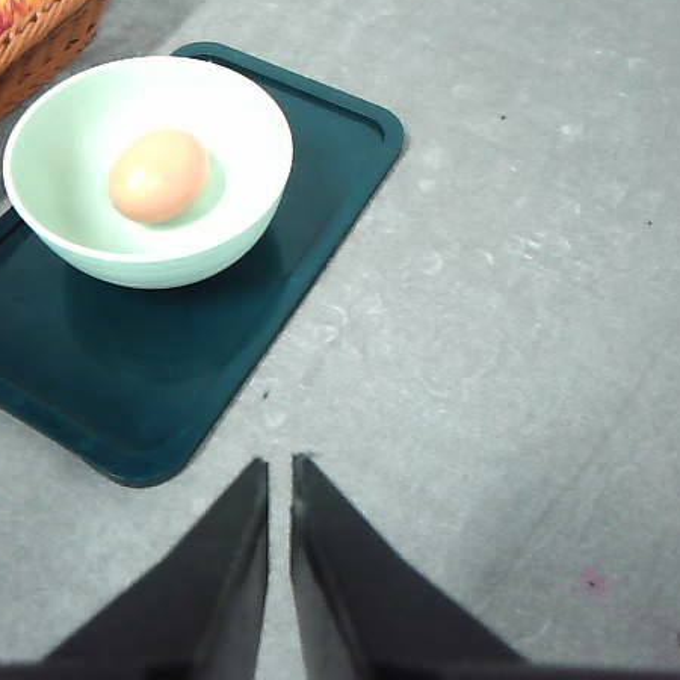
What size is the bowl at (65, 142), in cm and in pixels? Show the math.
Physical size ≈ 13.4 cm
Edges: (16, 124), (274, 210)
Size in the image = √((274 - 16)² + (210 - 124)²) = 272 px
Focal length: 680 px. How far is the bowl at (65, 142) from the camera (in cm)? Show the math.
Depth = focal length · physical size / size in the image = 680 · 13.4 / 272 = 33.5 cm
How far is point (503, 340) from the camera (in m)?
0.343
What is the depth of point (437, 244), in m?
0.376
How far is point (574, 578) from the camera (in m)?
0.284
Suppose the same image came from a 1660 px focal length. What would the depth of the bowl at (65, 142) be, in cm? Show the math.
Depth = focal length · physical size / size in the image = 1660 · 13.4 / 272 = 81.8 cm
